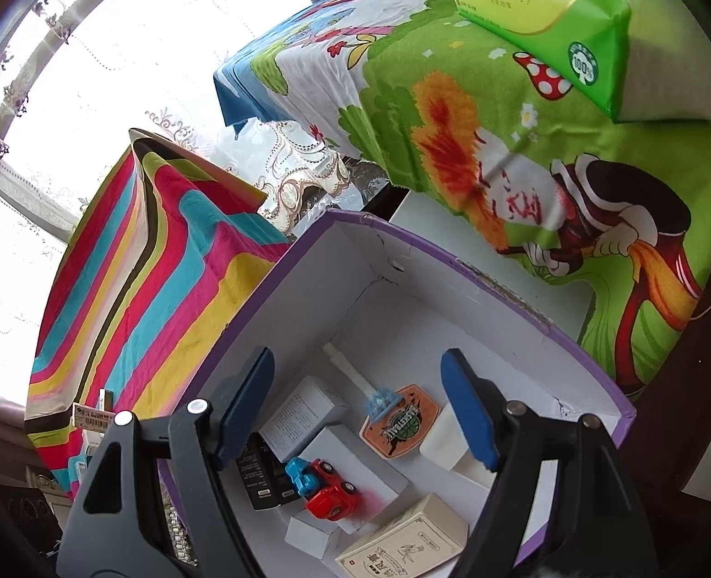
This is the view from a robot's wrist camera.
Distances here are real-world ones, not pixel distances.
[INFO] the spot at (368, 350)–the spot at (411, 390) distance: 0.064 m
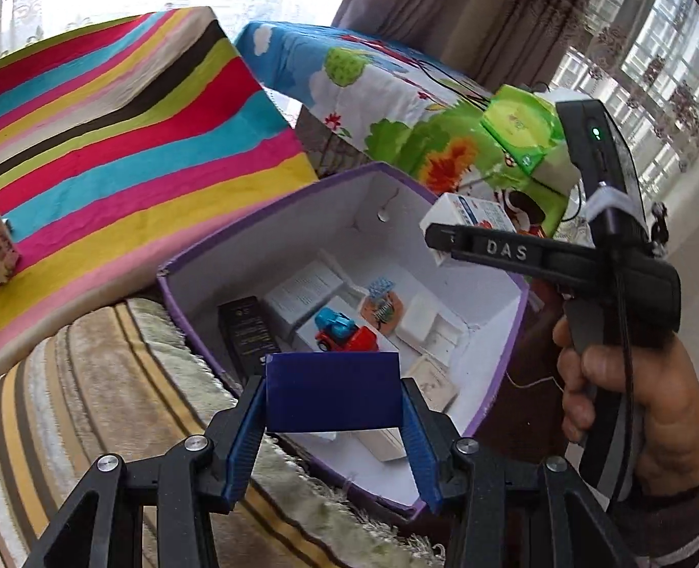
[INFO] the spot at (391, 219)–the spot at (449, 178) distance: 0.100 m
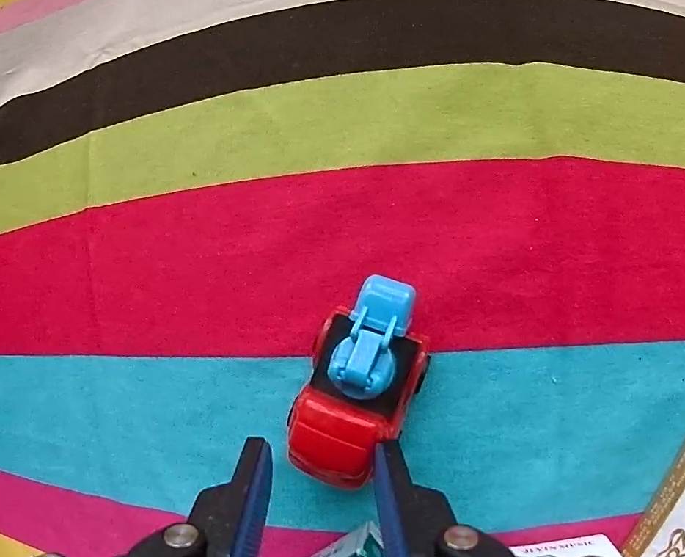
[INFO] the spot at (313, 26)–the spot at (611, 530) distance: 0.232 m
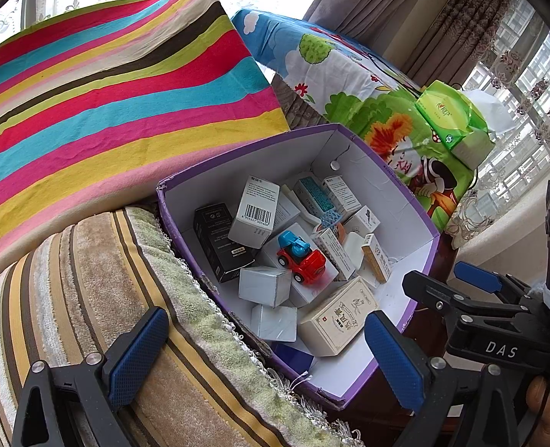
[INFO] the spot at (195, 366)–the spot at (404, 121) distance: 0.415 m
